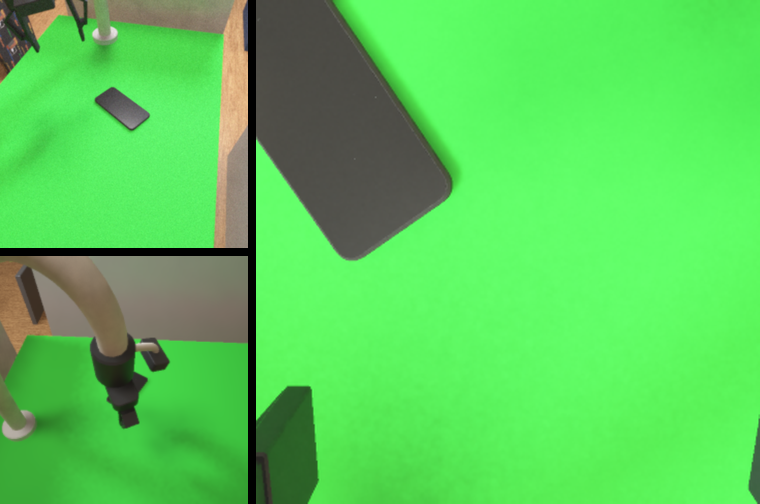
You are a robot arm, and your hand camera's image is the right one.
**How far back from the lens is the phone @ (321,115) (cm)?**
Roughly 27.8 cm

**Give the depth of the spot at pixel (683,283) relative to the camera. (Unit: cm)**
Roughly 27.9 cm

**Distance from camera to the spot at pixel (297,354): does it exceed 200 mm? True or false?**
True

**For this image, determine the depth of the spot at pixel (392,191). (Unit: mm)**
Roughly 281 mm

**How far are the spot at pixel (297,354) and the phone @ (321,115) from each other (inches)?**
Roughly 5.3 in

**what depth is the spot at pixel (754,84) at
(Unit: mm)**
Roughly 258 mm

